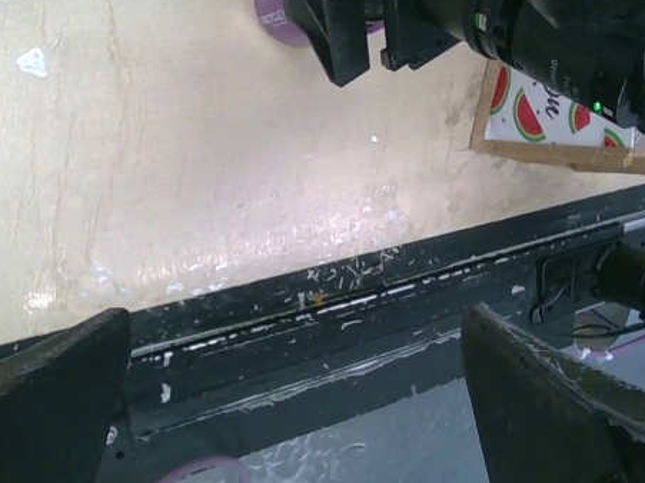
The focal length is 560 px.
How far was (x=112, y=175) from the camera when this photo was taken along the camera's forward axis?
14.97 inches

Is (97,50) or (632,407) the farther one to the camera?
(97,50)

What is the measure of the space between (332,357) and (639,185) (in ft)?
1.339

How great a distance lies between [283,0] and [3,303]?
0.269 metres

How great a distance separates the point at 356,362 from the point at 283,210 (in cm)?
15.8

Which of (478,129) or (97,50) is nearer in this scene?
(97,50)

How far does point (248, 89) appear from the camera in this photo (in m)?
0.405

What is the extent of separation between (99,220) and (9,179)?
0.200 feet

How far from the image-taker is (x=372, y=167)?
1.526ft

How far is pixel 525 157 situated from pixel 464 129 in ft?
0.206

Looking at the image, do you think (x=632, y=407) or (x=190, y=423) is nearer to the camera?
(x=632, y=407)

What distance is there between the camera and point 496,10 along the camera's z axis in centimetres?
20.8

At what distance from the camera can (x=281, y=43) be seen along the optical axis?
16.00 inches

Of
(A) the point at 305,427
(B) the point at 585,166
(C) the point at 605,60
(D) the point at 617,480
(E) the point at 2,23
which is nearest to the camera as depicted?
(D) the point at 617,480

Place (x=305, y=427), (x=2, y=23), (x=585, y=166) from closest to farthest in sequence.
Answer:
(x=2, y=23), (x=585, y=166), (x=305, y=427)

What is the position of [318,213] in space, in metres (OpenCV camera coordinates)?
(-0.003, -0.023, 0.454)

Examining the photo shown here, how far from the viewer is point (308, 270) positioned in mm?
464

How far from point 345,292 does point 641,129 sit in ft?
1.021

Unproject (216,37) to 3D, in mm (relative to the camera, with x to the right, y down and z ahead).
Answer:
(-74, -143, 386)

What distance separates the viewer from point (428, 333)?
0.528 meters

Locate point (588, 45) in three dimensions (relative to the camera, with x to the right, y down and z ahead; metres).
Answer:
(0.090, -0.067, 0.184)

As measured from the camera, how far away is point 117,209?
1.270ft

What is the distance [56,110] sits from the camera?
35.6 cm
